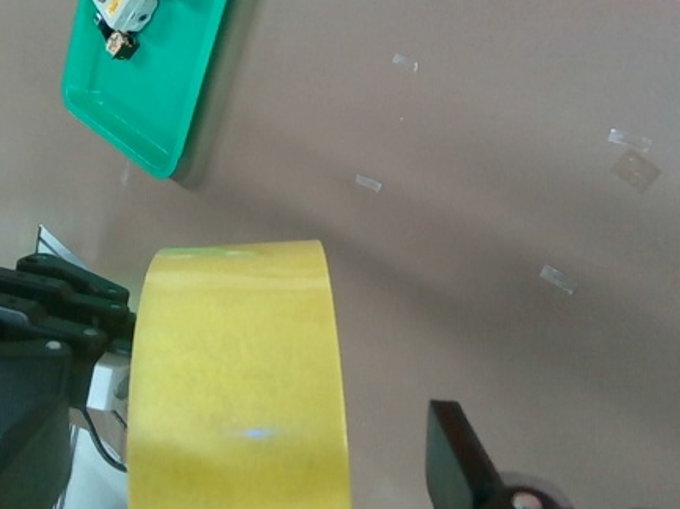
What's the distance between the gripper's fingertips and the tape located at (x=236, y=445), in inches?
That's about 1.0 in.

